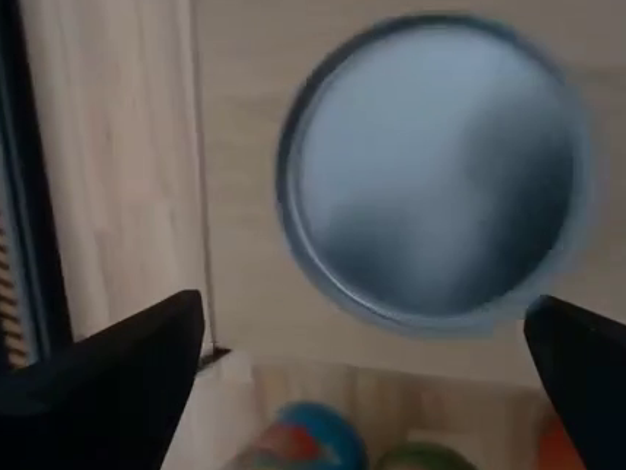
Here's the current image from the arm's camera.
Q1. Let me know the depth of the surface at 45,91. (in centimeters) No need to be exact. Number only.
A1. 31

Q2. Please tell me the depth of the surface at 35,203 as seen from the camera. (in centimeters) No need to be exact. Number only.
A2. 32

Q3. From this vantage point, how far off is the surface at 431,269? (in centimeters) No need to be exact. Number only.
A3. 18

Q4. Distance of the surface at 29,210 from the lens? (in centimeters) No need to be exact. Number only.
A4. 31

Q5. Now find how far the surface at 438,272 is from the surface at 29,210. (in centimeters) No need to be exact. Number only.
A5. 27

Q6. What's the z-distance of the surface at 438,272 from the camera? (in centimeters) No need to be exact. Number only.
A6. 18

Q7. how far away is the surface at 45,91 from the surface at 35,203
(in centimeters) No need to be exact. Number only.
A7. 7

